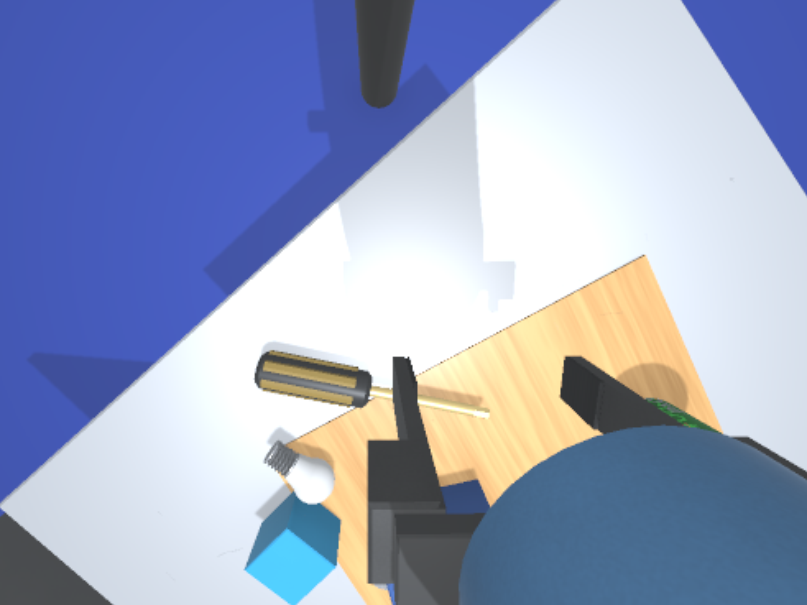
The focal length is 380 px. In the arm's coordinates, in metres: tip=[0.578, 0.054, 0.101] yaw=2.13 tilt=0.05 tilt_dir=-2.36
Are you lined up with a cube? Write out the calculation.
Cube: at (295, 548)
Going straight down, the gripper lands at: (444, 325)
Error right in the image: about -0.095 m
Error up in the image: about -0.128 m
Image right, in the arm's axes = (cos(yaw), sin(yaw)) = (cos(2.13), sin(2.13)) = (-0.531, 0.848)
Image up, in the arm's axes = (-sin(yaw), cos(yaw)) = (-0.848, -0.531)
Move = error right * image right + error up * image up = -0.095 * (-0.531, 0.848) + (-0.128) * (-0.848, -0.531) = (0.159, -0.013) m
New position = tip + move = (0.578, 0.054) + (0.159, -0.013) = (0.737, 0.041) m
Length of the move = sqrt(0.159^2 + (-0.013)^2) = 0.160 m
Lined up (within 0.02 m)? 0.160 >= 0.02, so no
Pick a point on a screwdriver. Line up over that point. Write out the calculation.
Screwdriver: at (336, 383)
Going straight down, the gripper lands at: (444, 325)
Error right in the image: about -0.069 m
Error up in the image: about -0.030 m
Image right, in the arm's axes = (cos(yaw), sin(yaw)) = (cos(2.13), sin(2.13)) = (-0.531, 0.848)
Image up, in the arm's axes = (-sin(yaw), cos(yaw)) = (-0.848, -0.531)
Move = error right * image right + error up * image up = -0.069 * (-0.531, 0.848) + (-0.030) * (-0.848, -0.531) = (0.062, -0.043) m
New position = tip + move = (0.578, 0.054) + (0.062, -0.043) = (0.640, 0.011) m
Length of the move = sqrt(0.062^2 + (-0.043)^2) = 0.075 m
Lined up before the move (within 0.02 m)? 0.075 >= 0.02, so no
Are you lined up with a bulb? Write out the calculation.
Bulb: at (303, 472)
Going straight down, the gripper lands at: (444, 325)
Error right in the image: about -0.092 m
Error up in the image: about -0.090 m
Image right, in the arm's axes = (cos(yaw), sin(yaw)) = (cos(2.13), sin(2.13)) = (-0.531, 0.848)
Image up, in the arm's axes = (-sin(yaw), cos(yaw)) = (-0.848, -0.531)
Move = error right * image right + error up * image up = -0.092 * (-0.531, 0.848) + (-0.090) * (-0.848, -0.531) = (0.125, -0.030) m
New position = tip + move = (0.578, 0.054) + (0.125, -0.030) = (0.703, 0.024) m
Length of the move = sqrt(0.125^2 + (-0.030)^2) = 0.129 m
Lined up (within 0.02 m)? 0.129 >= 0.02, so no
